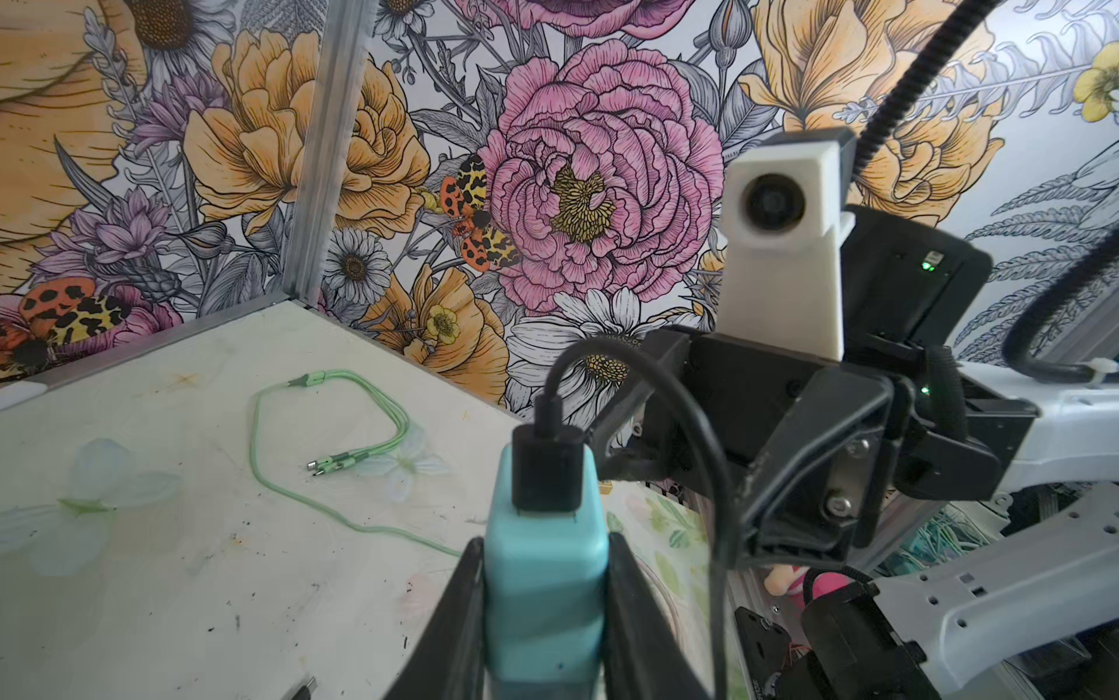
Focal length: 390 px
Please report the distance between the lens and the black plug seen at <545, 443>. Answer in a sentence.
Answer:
That's 8.2 cm.
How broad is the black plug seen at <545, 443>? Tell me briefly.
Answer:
1.5 cm, roughly.
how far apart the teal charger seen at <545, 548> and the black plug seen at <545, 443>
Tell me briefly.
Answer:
Around 1.9 cm.
